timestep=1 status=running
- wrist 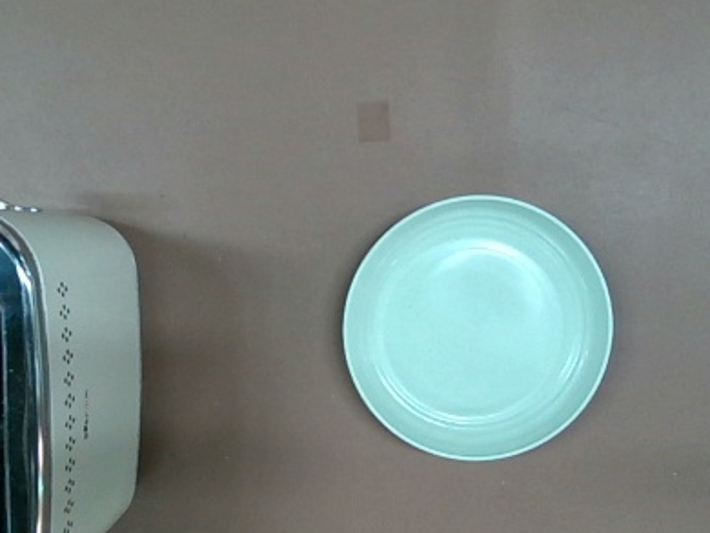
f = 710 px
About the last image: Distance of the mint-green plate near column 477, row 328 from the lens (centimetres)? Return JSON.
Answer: {"answer_cm": 54.3}
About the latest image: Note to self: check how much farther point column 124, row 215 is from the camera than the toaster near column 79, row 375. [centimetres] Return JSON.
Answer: {"answer_cm": 13.5}
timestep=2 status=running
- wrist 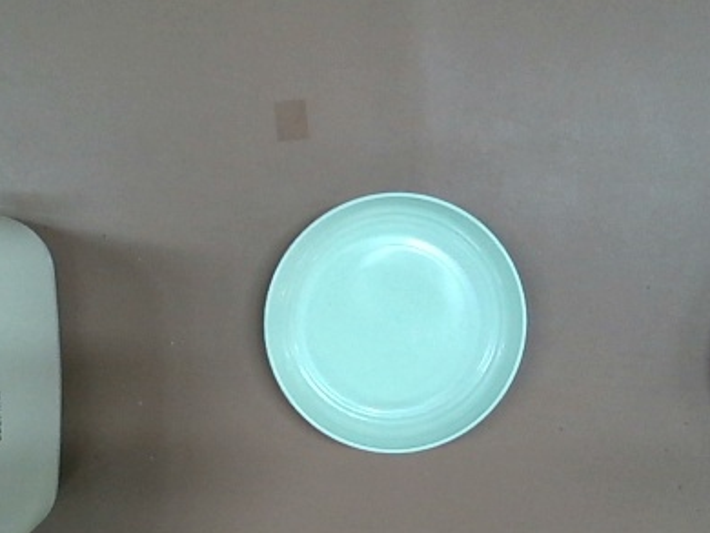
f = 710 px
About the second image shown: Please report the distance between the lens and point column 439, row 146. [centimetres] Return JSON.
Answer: {"answer_cm": 55.8}
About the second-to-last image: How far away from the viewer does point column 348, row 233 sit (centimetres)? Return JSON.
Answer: {"answer_cm": 55.1}
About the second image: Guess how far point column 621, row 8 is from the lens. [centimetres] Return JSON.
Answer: {"answer_cm": 56.2}
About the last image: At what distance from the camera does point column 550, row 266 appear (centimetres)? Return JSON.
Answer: {"answer_cm": 56.5}
